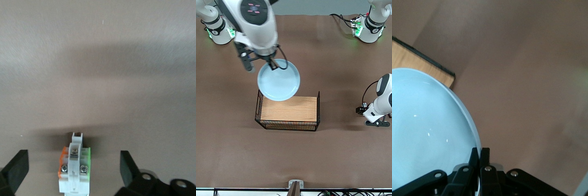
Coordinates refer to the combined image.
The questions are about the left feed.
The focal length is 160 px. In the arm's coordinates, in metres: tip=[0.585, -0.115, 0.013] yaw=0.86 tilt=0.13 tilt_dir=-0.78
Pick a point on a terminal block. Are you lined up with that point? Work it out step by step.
Terminal block: at (74, 167)
Spot straight below the gripper: (74, 159)
Offset right in the image ≈ 0.001 m
Offset up in the image ≈ 0.002 m
Image right, in the arm's axes = (cos(yaw), sin(yaw)) = (cos(0.86), sin(0.86)) = (0.652, 0.758)
Image up, in the arm's axes = (-sin(yaw), cos(yaw)) = (-0.758, 0.652)
Move = offset right × image right + offset up × image up = 0.001 × (0.652, 0.758) + 0.002 × (-0.758, 0.652) = (-0.001, 0.002) m
New position = tip + move = (0.585, -0.115) + (-0.001, 0.002) = (0.584, -0.113) m
Distance to move = √((-0.001)² + 0.002²) = 0.002 m
Lined up (within 0.02 m)? 0.002 < 0.02, so yes
